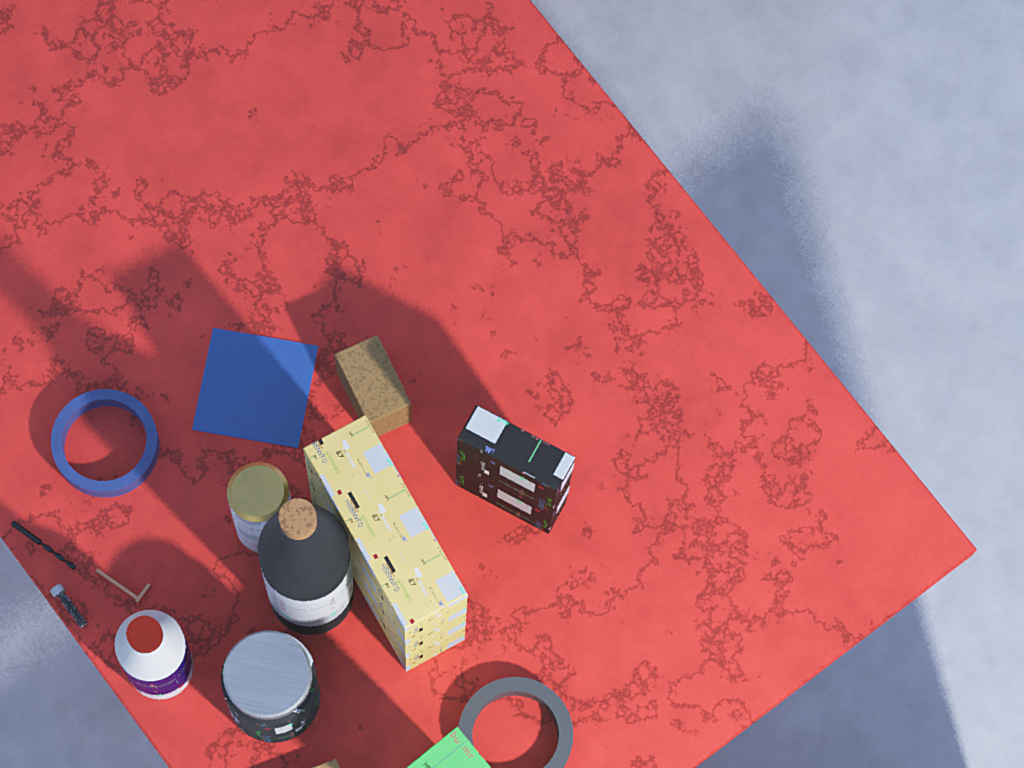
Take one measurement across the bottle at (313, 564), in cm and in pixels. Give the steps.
Physical size ≈ 7.4 cm
Endpoints: (263, 575), (350, 557)
Apparent size = √((350 − 263)² + (575 − 557)²) = 89 px
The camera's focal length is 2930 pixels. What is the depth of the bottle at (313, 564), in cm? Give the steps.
Distance from the camera = focal length × physical size / apparent size = 2930 × 7.4 / 89 = 243.6 cm
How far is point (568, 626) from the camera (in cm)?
262.0
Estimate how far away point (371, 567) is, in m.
2.423
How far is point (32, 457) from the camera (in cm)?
264.8
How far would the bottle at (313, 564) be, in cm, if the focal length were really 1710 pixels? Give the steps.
Distance from the camera = focal length × physical size / apparent size = 1710 × 7.4 / 89 = 142.2 cm
